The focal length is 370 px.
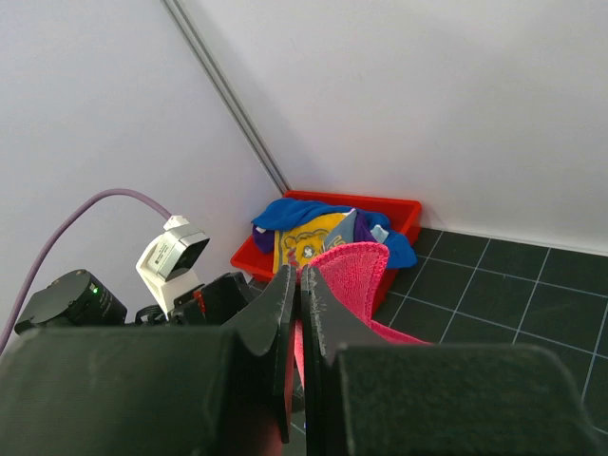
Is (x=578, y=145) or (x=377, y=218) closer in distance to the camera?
(x=578, y=145)

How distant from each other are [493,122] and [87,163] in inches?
30.11

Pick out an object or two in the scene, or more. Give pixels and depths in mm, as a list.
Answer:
- pink towel (356,276): 169 mm

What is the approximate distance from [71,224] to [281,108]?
51.9 cm

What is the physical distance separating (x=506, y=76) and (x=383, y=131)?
0.841 ft

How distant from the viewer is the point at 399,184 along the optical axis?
84.7cm

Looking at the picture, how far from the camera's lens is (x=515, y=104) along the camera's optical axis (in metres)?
0.571

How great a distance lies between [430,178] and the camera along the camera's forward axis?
778 millimetres

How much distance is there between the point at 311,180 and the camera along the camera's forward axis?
40.75 inches

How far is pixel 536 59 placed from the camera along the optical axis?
511 mm

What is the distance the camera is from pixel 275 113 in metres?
0.915

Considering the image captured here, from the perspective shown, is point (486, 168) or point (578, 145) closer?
point (578, 145)

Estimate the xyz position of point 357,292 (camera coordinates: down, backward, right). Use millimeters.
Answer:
(29, -170, 24)

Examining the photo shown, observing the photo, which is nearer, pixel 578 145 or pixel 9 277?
pixel 578 145

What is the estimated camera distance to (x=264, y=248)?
40.96 inches

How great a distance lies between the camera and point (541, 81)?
1.727ft

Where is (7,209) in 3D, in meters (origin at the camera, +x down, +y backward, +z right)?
(-0.033, -0.666, -0.539)

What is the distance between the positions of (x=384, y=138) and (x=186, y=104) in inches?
18.47
